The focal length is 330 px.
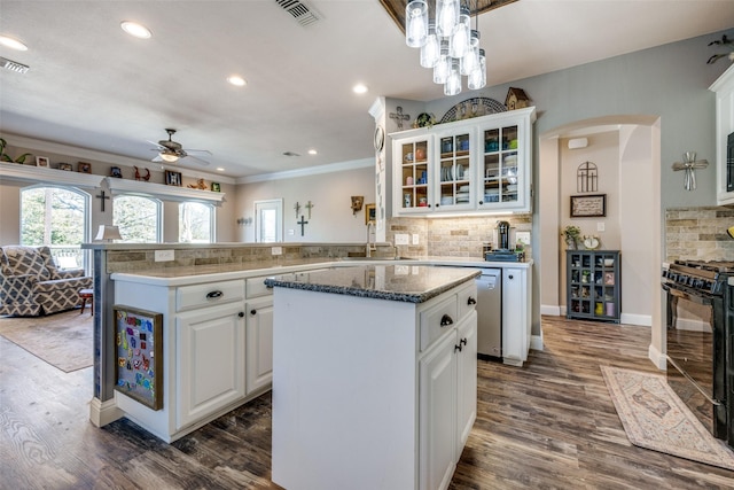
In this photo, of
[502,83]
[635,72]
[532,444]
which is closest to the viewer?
[532,444]

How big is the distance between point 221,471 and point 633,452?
2044 mm

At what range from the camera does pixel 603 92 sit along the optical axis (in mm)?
2865

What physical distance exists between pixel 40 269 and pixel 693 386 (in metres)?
7.30

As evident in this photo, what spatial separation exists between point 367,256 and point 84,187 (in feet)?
17.8

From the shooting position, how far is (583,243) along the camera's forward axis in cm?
446

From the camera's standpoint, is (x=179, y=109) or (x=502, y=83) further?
(x=179, y=109)

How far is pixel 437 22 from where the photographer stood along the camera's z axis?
1615mm

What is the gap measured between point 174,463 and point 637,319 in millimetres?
4967

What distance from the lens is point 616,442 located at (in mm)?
1743

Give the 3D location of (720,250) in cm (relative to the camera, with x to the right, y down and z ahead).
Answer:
(266, 4, 245)

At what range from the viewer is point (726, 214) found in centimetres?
244

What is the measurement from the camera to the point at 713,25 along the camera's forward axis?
241 centimetres

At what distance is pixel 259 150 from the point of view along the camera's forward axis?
577cm

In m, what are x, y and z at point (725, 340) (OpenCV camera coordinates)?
(1.85, 0.49, 1.68)

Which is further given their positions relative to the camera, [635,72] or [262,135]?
[262,135]

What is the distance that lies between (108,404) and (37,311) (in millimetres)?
3935

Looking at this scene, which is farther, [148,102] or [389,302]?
[148,102]

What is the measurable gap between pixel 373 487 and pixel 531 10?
2878mm

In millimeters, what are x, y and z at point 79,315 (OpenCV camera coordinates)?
(-4068, 991, 4625)

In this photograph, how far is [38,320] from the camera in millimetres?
4316

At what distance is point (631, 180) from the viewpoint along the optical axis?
4.07 m

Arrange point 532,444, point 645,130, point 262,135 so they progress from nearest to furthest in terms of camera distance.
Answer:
point 532,444
point 645,130
point 262,135
